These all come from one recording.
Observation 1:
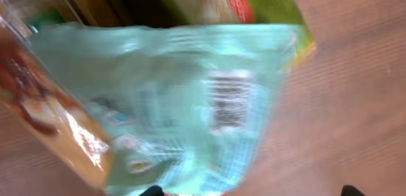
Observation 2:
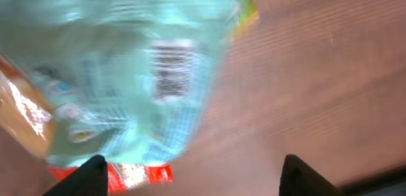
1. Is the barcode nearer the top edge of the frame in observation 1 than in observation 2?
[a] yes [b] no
[b] no
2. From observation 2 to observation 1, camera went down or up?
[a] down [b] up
[b] up
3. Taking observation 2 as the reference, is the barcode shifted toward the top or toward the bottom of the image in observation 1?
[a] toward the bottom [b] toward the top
[a] toward the bottom
